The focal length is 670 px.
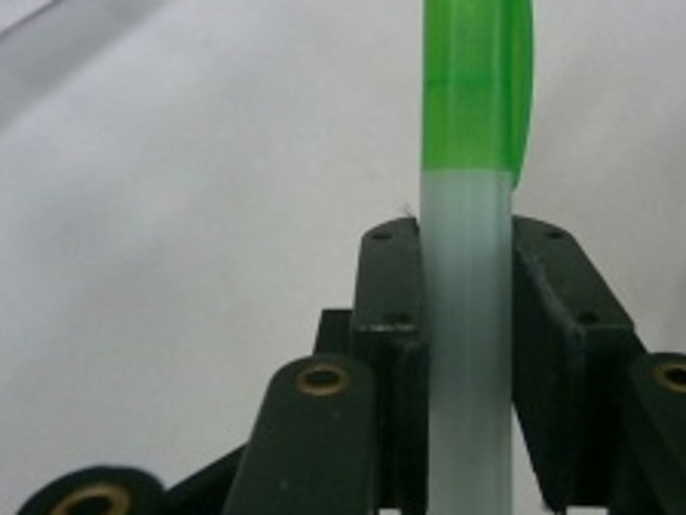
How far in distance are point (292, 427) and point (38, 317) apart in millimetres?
145

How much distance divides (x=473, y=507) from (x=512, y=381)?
1.8cm

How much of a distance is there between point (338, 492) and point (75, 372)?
0.478 ft

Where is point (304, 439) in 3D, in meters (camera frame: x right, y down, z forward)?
(-0.003, 0.017, 0.063)

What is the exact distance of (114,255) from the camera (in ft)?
0.657

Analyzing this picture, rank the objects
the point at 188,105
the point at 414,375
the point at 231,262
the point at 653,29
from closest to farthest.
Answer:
the point at 414,375, the point at 231,262, the point at 188,105, the point at 653,29

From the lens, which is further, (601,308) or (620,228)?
(620,228)

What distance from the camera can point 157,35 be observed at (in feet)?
0.786

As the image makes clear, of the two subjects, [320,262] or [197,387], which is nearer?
[197,387]

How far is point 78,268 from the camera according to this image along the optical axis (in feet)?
0.646

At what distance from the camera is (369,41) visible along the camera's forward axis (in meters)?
0.258

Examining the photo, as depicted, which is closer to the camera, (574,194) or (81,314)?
(81,314)

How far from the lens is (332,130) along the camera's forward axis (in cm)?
23.5

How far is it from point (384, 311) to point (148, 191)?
147mm

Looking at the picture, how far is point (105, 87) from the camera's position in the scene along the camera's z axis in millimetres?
226

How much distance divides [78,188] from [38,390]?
0.061m

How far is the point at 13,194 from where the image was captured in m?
0.203

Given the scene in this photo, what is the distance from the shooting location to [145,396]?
0.605 ft

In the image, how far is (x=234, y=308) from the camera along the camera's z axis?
20.0 centimetres

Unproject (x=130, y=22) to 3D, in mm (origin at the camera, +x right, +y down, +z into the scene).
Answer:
(-75, -83, 240)

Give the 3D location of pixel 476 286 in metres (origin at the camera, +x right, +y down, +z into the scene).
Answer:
(0.019, 0.004, 0.093)

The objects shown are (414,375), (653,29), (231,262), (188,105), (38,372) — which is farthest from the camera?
(653,29)

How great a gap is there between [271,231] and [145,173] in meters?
0.043
